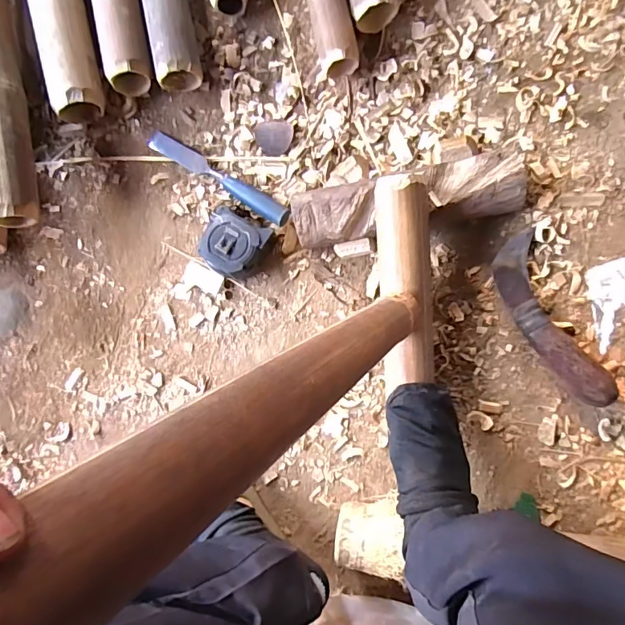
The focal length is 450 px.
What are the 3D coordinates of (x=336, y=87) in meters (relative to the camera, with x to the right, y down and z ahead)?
(0.032, -0.301, 0.596)

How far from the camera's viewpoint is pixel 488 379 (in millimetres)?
559

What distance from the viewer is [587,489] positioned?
1.778 feet

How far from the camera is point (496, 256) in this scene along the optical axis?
0.55 meters

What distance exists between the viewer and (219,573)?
45.5 cm

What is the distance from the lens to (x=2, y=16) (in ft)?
1.90

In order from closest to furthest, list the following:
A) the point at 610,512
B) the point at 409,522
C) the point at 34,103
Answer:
the point at 409,522, the point at 610,512, the point at 34,103

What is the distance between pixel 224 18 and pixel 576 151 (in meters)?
0.49

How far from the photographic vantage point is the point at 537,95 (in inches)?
21.68

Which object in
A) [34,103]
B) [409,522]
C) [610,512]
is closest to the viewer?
[409,522]

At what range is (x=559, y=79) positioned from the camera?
0.55 metres

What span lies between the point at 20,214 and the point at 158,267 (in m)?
0.17

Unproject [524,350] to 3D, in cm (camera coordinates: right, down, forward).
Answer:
(25.7, 4.6, 54.2)

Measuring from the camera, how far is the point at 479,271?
554mm

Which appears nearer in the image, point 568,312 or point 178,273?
point 568,312

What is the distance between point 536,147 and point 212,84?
43.2 cm

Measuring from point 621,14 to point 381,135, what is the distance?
0.31 metres

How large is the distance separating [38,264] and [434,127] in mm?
578

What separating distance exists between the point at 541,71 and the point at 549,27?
0.170 feet

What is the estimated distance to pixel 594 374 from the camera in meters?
0.50

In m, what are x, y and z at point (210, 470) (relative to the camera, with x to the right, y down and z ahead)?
(-0.040, 0.063, 0.178)

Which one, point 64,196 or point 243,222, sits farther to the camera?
point 64,196
